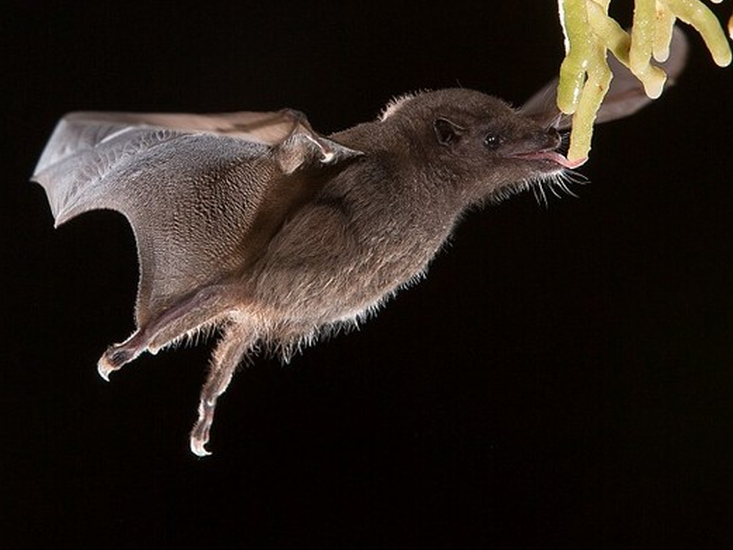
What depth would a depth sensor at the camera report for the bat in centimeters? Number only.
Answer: 33.9
